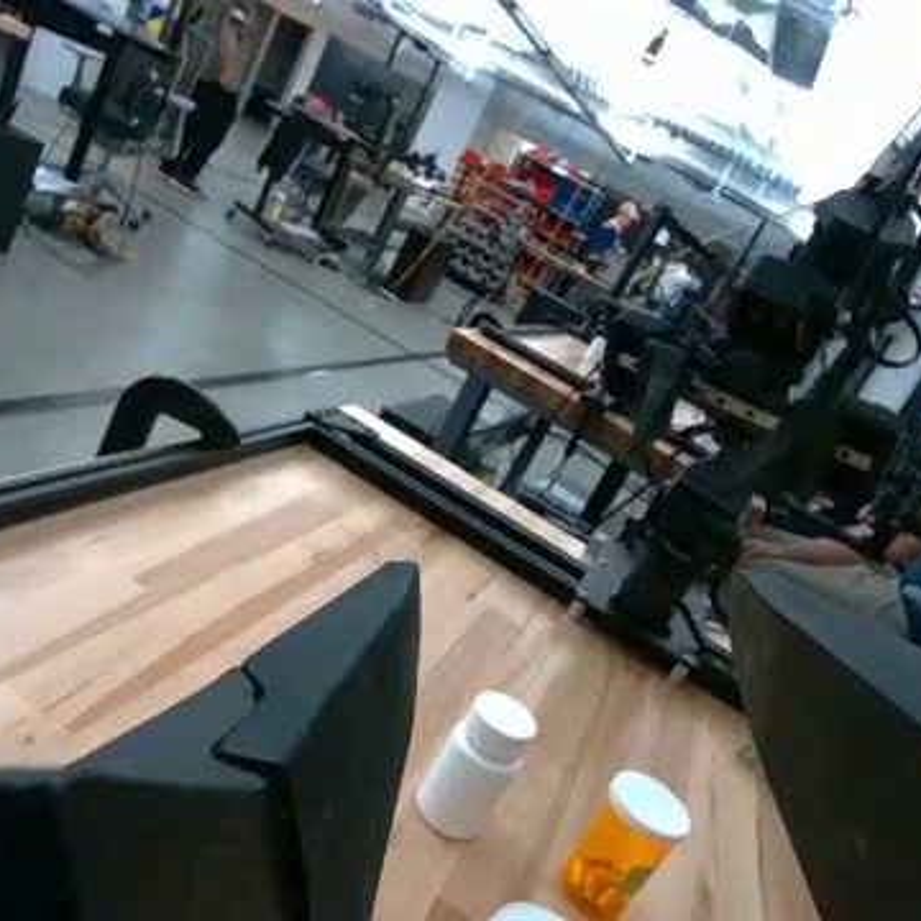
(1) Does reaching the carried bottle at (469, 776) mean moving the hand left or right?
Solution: left
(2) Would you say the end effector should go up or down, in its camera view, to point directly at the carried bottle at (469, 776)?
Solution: down
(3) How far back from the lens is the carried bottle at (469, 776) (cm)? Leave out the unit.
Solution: 42.8
